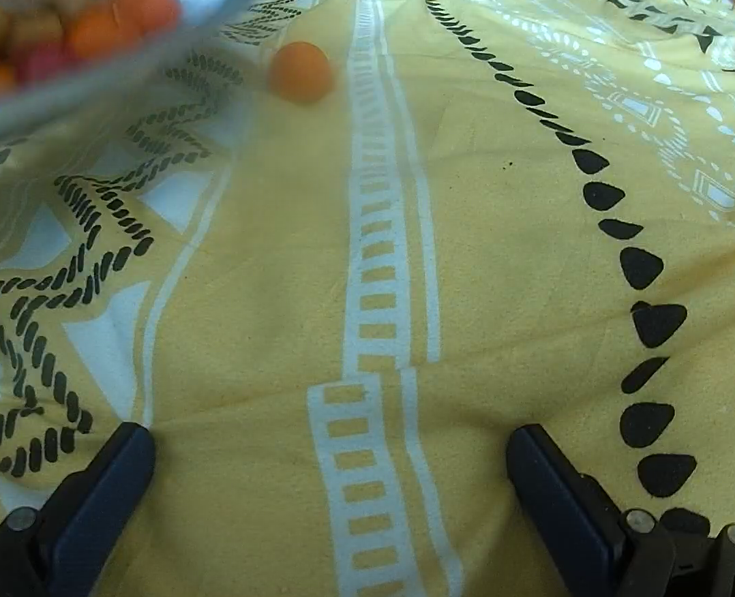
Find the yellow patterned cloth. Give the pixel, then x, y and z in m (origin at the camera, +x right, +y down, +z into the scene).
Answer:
(500, 266), at (0.040, -0.010, 0.122)

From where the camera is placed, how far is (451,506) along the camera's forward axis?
0.09 metres

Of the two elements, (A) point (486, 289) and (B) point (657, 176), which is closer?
(A) point (486, 289)

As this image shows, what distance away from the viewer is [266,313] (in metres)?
0.11

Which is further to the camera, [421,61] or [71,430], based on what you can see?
[421,61]

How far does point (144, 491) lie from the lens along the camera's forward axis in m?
0.08

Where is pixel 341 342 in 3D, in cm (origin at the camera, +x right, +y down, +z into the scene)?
(-0.7, 1.1, 10.9)

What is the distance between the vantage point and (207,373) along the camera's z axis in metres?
0.10

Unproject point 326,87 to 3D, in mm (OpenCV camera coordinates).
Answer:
(-19, -112, 202)

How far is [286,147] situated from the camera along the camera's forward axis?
0.577 feet

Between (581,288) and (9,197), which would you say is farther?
(9,197)

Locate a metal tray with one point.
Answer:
(221,7)

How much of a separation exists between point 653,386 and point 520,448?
1.87 inches

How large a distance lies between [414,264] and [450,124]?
0.281 feet

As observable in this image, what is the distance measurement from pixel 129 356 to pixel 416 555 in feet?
0.30

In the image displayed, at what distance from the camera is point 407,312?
11.5 cm

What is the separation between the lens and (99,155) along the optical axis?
183mm

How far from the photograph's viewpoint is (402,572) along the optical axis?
0.08 metres
